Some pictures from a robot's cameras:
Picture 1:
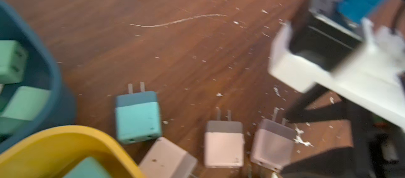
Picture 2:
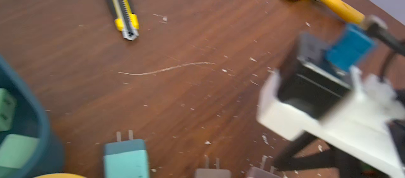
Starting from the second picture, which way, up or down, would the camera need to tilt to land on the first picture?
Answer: Down
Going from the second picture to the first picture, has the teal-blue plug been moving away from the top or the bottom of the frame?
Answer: The bottom
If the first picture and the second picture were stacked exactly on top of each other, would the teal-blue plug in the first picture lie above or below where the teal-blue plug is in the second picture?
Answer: Above
